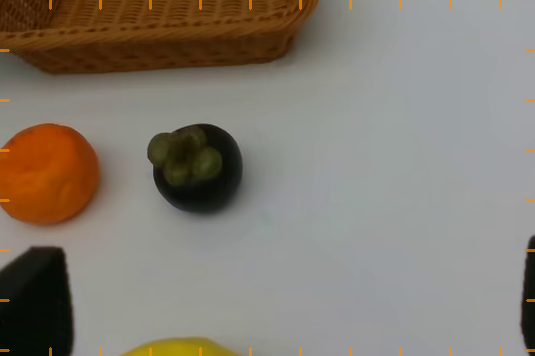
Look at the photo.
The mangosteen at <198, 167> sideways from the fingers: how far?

4.6 centimeters to the left

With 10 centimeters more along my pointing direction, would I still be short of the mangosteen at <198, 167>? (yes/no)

Yes

